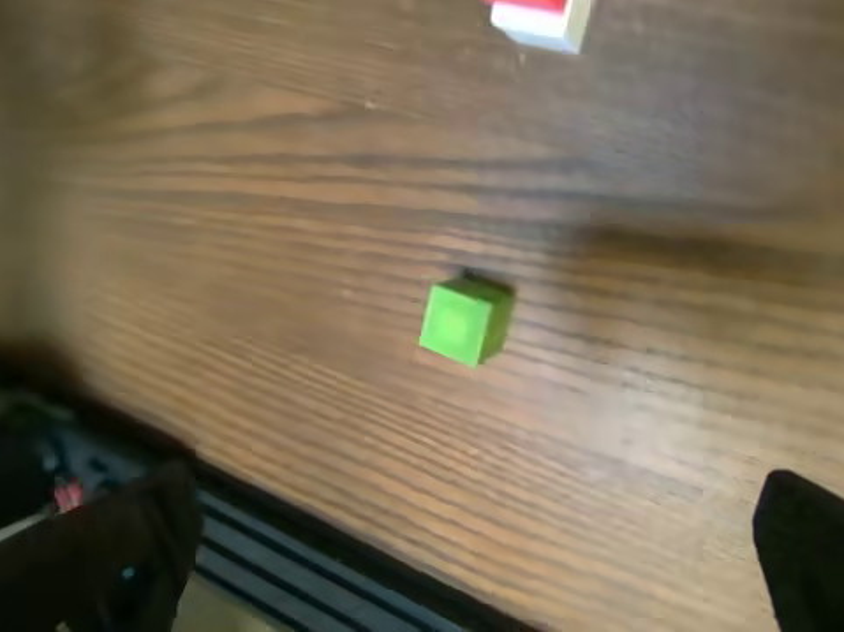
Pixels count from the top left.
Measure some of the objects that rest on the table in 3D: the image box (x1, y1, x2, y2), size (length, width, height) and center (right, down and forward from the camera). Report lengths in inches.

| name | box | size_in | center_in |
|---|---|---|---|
| green cube | [419, 276, 515, 366] | [1.2, 1.2, 1.0] | [0.8, 0.0, 9.1] |

